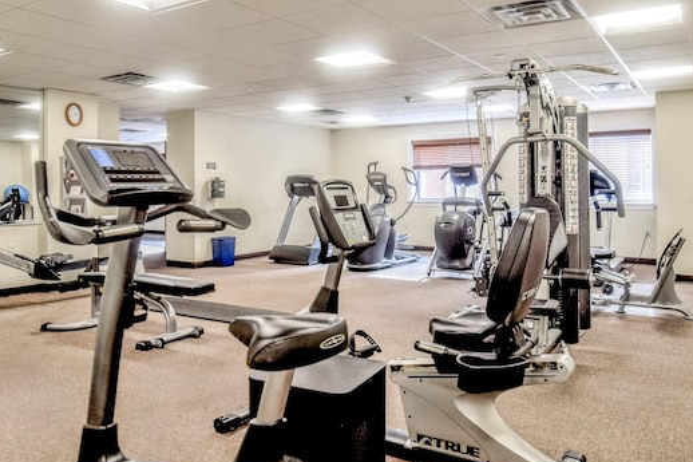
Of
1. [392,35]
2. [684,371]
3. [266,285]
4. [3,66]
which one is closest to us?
[684,371]

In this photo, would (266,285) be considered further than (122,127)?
No

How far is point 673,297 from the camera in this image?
5.44 meters

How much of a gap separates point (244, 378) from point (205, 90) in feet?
14.8

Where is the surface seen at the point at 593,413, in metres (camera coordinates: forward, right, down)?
(3.02, 1.28, 0.94)

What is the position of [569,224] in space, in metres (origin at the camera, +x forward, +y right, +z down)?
(4.20, 1.61, -0.05)

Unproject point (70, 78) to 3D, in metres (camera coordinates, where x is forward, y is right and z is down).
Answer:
(6.23, -3.01, -1.66)

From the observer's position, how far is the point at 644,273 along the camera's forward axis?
25.9ft

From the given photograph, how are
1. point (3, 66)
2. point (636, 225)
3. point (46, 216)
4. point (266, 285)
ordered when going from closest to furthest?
point (46, 216) → point (3, 66) → point (266, 285) → point (636, 225)

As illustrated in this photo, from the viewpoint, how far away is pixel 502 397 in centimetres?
319

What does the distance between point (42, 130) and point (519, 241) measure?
6567 mm

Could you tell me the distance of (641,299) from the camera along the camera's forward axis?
5.57 m

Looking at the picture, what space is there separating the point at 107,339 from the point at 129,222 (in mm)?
341

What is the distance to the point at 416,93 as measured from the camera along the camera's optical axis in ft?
24.4

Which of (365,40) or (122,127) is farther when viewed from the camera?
(122,127)

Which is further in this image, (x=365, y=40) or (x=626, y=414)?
(x=365, y=40)

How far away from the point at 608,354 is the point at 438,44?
284 cm

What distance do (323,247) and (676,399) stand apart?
7.03 ft

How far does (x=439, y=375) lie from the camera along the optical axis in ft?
7.55

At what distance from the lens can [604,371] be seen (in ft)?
12.2

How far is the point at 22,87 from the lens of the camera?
6.78 meters

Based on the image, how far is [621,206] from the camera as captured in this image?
11.2 feet

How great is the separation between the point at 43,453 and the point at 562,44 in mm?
4782
